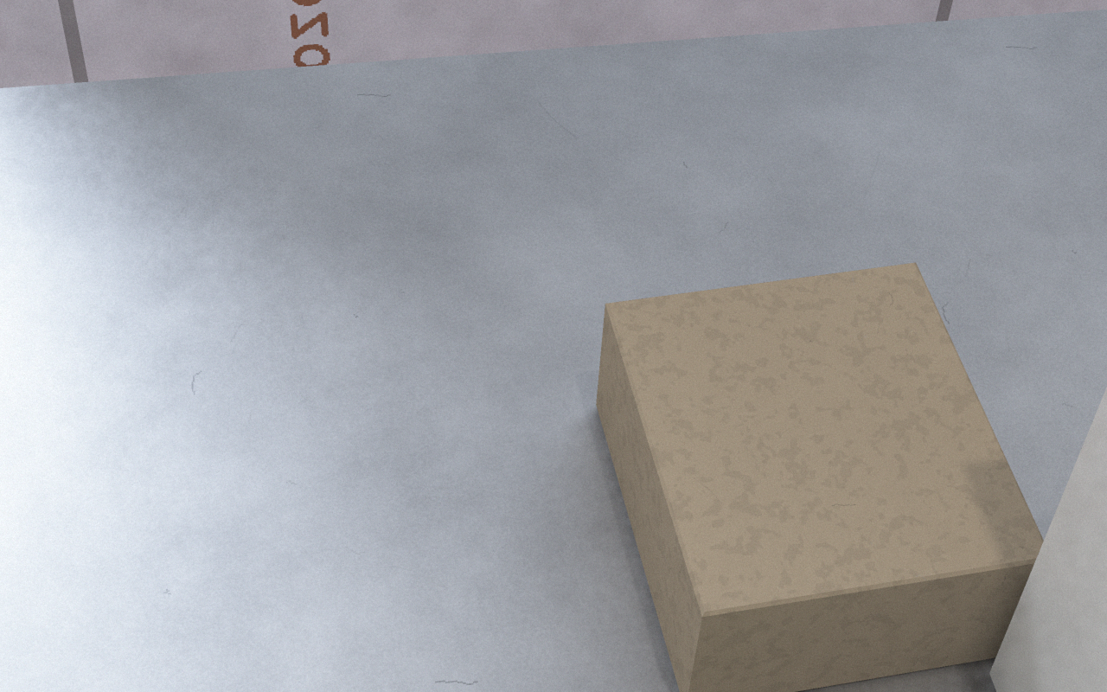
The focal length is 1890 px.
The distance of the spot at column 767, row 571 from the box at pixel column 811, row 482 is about 2.9 centimeters.
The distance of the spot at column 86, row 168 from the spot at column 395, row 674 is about 20.2 centimeters.
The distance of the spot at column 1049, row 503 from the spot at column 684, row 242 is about 13.2 centimeters.
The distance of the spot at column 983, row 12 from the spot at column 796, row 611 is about 41.9 centimeters.
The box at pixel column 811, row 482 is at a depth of 45.2 centimeters.
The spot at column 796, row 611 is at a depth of 43.4 centimeters.
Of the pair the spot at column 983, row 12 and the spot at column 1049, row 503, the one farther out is the spot at column 983, row 12.
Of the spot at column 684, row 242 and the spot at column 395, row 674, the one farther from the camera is the spot at column 684, row 242.
